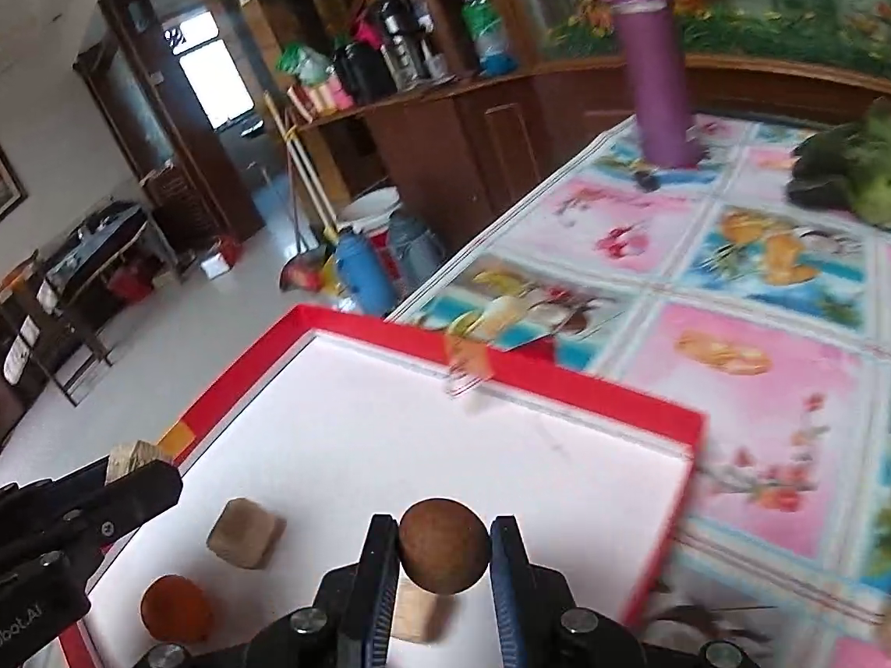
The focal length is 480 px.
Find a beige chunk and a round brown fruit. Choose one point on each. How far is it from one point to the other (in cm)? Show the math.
Beige chunk: at (247, 530), depth ≈ 20.7 cm
Round brown fruit: at (447, 547), depth ≈ 10.8 cm
Offset across the image ≈ 9.6 cm
Depth offset = 20.7 - 10.8 = 9.9 cm
Distance = √(offset across the image² + depth offset²) = √(9.6² + 9.9²) = 13.8 cm
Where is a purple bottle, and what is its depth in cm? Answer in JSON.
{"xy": [637, 16], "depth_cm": 28.9}
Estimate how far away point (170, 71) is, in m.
2.384
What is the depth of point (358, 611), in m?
0.082
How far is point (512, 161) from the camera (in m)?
1.351
